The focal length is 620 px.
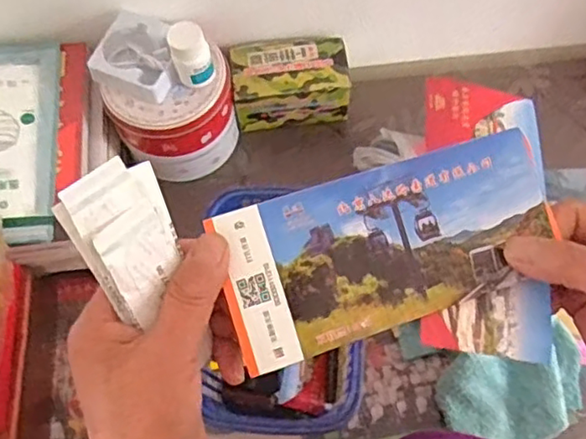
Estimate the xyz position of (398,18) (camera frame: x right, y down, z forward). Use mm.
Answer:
(153, -292, 900)

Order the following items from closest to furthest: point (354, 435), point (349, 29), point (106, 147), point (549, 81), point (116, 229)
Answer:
point (116, 229) < point (354, 435) < point (106, 147) < point (549, 81) < point (349, 29)

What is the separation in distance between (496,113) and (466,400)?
0.334m

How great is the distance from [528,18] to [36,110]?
64.2 centimetres

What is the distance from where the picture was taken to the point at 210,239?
28.7 centimetres

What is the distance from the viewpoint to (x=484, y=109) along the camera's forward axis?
1.255 ft

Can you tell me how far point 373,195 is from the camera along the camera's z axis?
1.007ft

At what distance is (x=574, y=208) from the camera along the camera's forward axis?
0.327m

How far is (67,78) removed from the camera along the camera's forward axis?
65.7 cm

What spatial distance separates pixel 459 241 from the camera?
316 millimetres

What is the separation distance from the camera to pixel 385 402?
62.7cm

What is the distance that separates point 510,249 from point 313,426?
283 mm

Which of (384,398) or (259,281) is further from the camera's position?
(384,398)

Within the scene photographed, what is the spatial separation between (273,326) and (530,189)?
0.492ft

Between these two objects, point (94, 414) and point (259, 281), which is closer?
point (94, 414)

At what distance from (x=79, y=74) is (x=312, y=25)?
37.3cm

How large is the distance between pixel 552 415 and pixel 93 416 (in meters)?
0.488

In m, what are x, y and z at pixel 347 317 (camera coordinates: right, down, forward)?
(0.026, 0.047, 0.302)

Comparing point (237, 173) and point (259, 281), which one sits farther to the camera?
point (237, 173)

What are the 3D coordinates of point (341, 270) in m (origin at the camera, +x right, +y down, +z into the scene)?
(0.024, 0.025, 0.303)

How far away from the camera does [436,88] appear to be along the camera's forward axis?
38.0 cm

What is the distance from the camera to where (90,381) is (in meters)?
0.265

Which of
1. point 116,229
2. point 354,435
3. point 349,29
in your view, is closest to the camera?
point 116,229
